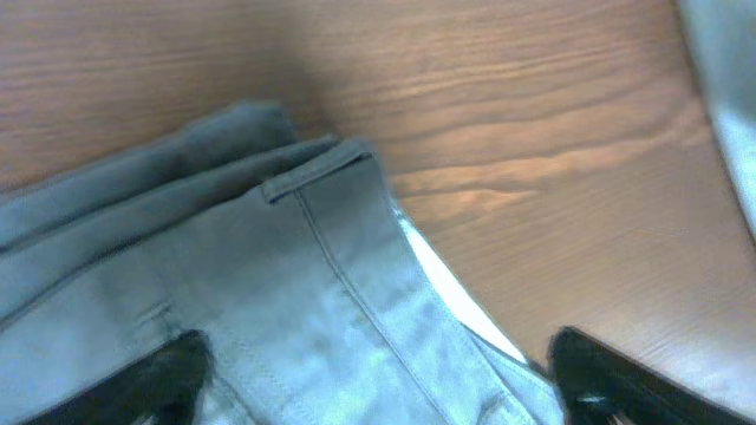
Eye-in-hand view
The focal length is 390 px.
Compared with the jaws, the grey cloth near (245, 247) is off to the left.
The remaining forward travel before the fingers are even with the grey cloth near (245, 247) is 76 millimeters.
